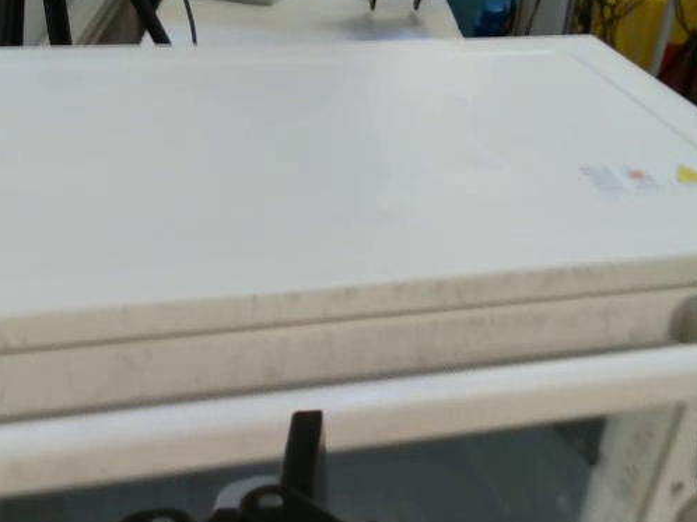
please estimate depth for pixel (375, 405)
No need to be exact. Don't use digits.
=> thirty-one centimetres
More than 50 centimetres between the camera and pixel (538, 393)? Write 1 for yes and 0 for no.
=> 0
How far do you reckon pixel (456, 266) is from pixel (538, 393)? No need to be exact. Don't use digits.
=> six centimetres
Guess how far pixel (504, 156) is from the lens. No need to be exact. Don't use digits.
=> forty-five centimetres
Find which of pixel (456, 266) and pixel (650, 188) lies farther from the camera.
=> pixel (650, 188)
Where along the depth axis is pixel (184, 185), counting from the camera? No need to be exact. Don't use digits.
=> forty centimetres
Is pixel (624, 223) at less than 80 centimetres from the camera? Write 1 for yes and 0 for no.
=> 1
Judging from the image, how far is pixel (184, 185) from pixel (504, 156)? No need to be exact. Don't use digits.
=> seventeen centimetres
